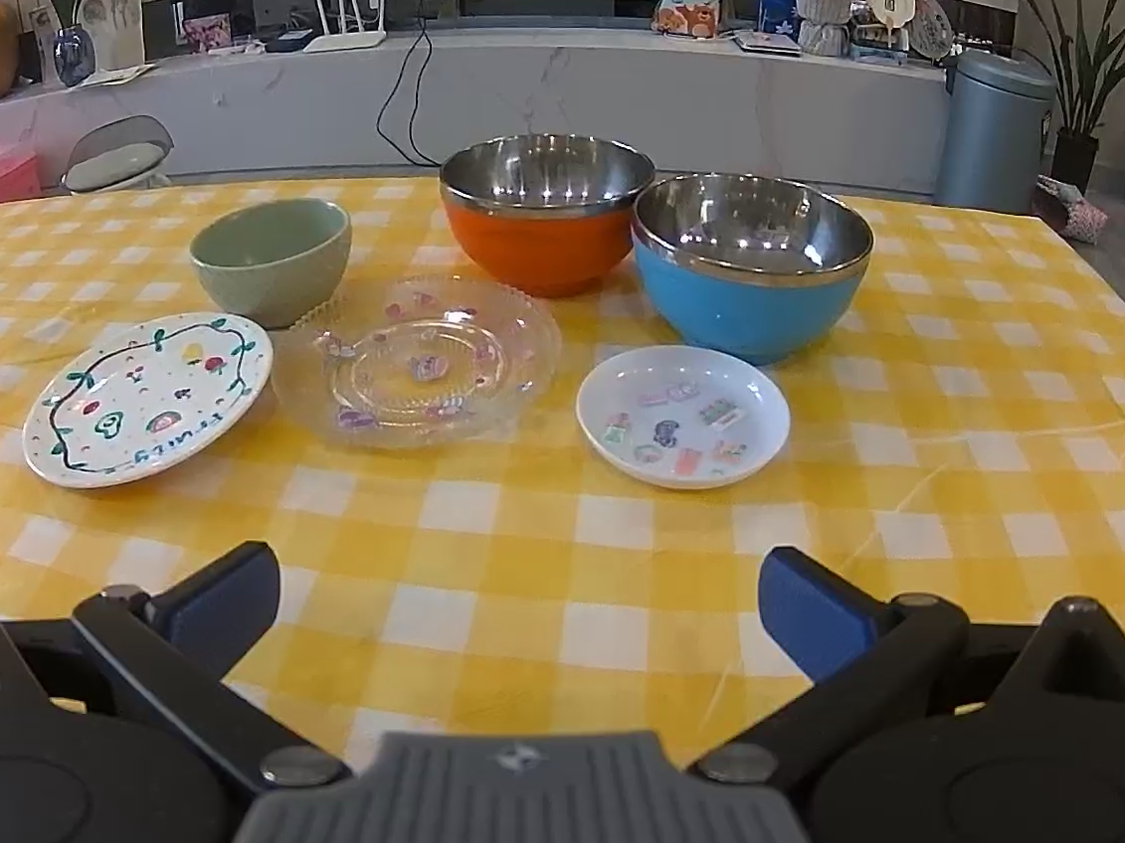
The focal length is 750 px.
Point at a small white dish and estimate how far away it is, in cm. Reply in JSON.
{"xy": [683, 416], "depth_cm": 34.5}
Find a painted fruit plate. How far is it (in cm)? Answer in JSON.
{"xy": [150, 400], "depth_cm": 35.6}
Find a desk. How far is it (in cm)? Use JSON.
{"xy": [980, 499], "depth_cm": 29.2}
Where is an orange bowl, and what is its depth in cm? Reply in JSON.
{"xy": [546, 227], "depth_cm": 38.8}
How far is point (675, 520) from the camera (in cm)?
29.6
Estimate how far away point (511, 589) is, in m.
0.27
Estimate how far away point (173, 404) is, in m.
0.35
